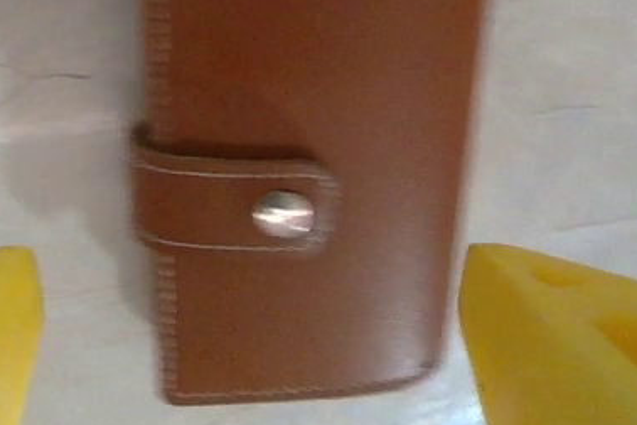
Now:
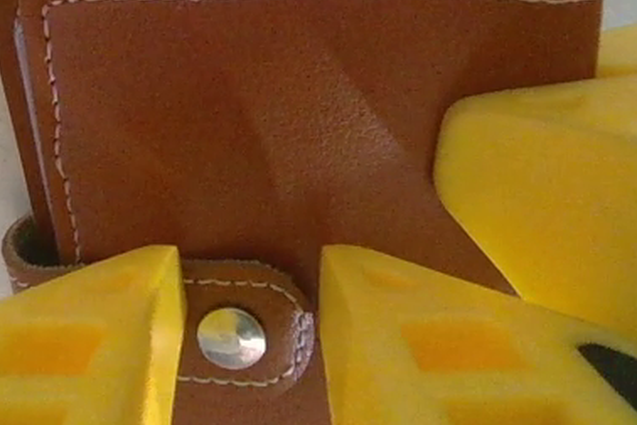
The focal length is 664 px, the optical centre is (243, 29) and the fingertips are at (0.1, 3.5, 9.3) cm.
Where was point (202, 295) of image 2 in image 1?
[256, 185]
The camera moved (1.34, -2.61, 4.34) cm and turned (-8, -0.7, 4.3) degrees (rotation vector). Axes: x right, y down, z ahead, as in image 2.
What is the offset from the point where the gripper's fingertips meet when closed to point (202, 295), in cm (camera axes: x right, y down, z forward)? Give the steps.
Match in image 1: (256, 185)
Lens distortion: small
Without the rotation = (256, 185) rotated by (8, 0.7, -4.3) degrees = (272, 88)
Shift in y = 88 - 295 = -207 px
Pixels from centre = 88 - 29 = 59 px
Depth = (focal length * move down - pixels from centre * move ahead) / shift = (664 * (-2.61) - 59 * 4.34) / (-207) = (-1733.04 - 256.06) / (-207) = -1989.1 / (-207) = 9.6 cm
Right of the camera = (x - centre x) * depth / focal length = (202 - 243) * 9.6 / 664 = -0.6 cm
Down from the camera = (y - centre y) * depth / focal length = (295 - 29) * 9.6 / 664 = 3.8 cm
From the fingertips = (right, down, depth) - fingertips = (-0.6, 3.8, 9.6) - (0.1, 3.5, 9.3) = (-0.7, 0.3, 0.3) cm
Would the fingertips close on that exact spot? yes
